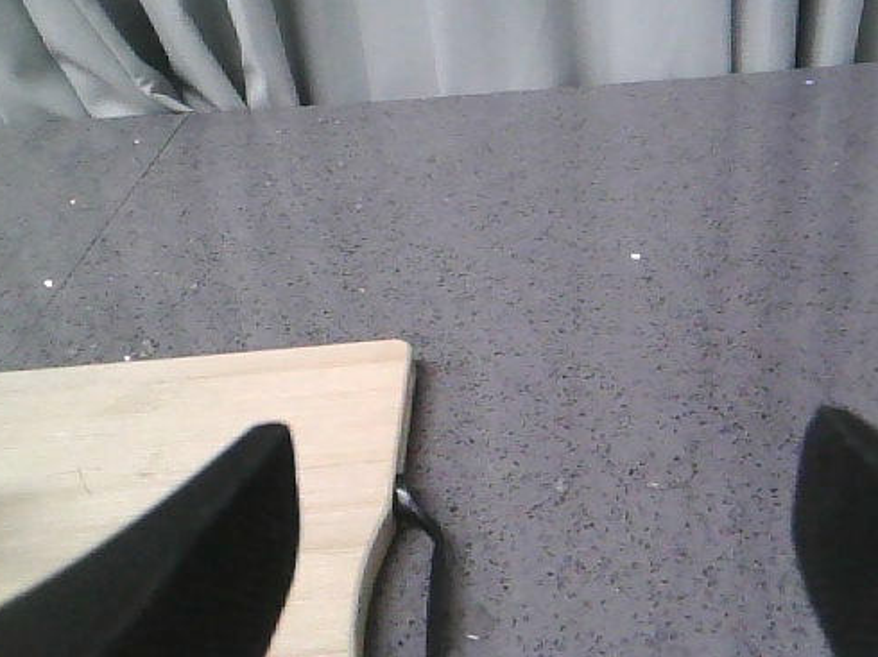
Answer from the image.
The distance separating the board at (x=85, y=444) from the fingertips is 32.9 centimetres.
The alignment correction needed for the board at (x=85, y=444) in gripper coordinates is 19.6 centimetres to the left and 14.2 centimetres down.
